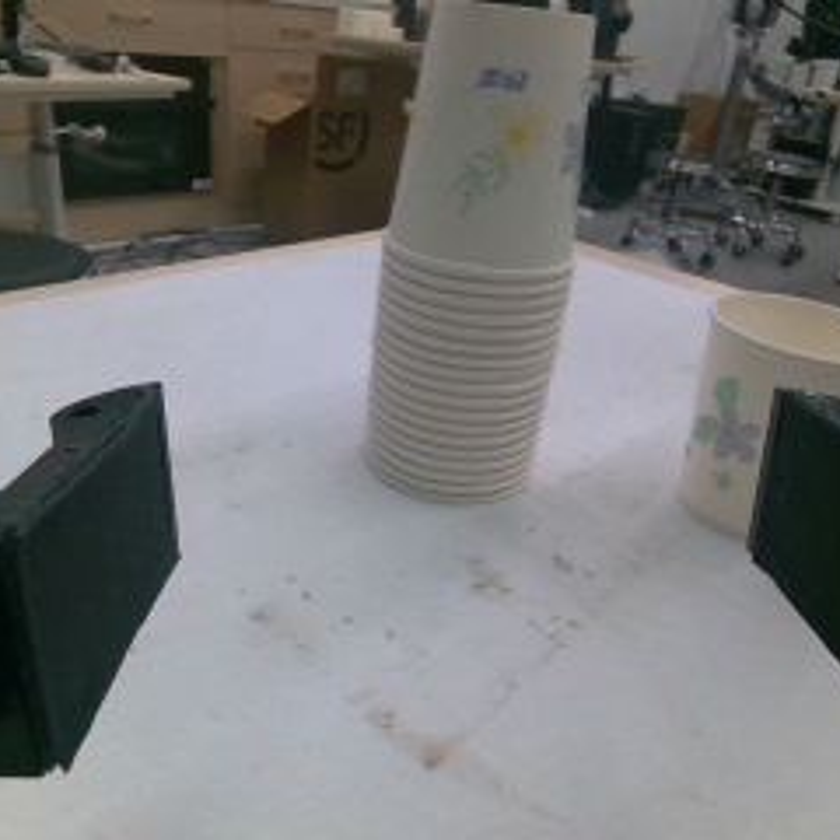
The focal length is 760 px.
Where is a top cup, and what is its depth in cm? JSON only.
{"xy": [495, 138], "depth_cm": 23.7}
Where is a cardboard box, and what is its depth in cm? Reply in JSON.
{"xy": [337, 131], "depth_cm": 256.8}
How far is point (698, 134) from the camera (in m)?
4.274
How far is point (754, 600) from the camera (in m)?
0.264
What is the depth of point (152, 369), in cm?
37.6
